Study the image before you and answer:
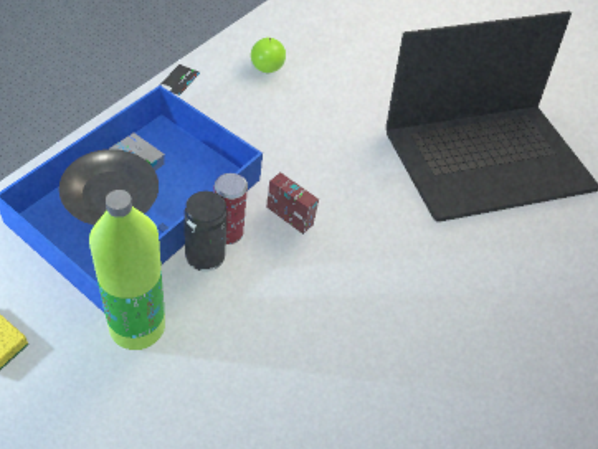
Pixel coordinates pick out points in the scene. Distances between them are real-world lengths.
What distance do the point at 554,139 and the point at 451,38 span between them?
0.32 metres

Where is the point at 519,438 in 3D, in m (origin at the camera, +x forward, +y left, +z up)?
(0.985, -0.311, -0.304)

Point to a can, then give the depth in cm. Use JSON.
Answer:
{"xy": [233, 203], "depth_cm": 102.8}

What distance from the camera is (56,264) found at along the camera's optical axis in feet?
3.37

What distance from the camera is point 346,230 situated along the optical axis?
1.17 meters

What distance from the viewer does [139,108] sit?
1213mm

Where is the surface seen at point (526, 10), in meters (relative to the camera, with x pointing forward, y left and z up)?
(1.646, -0.557, 0.530)

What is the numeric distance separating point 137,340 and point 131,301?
0.12 meters

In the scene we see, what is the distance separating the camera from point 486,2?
1.65m

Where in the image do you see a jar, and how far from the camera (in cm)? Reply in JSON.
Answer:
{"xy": [205, 230], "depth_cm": 98.7}

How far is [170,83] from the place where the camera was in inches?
53.00

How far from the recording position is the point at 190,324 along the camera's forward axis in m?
1.02

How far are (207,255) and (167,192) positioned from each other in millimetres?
192

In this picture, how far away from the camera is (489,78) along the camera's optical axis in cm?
131.3

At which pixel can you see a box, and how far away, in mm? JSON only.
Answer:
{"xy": [291, 202], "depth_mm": 1116}

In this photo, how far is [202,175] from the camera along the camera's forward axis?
47.34 inches
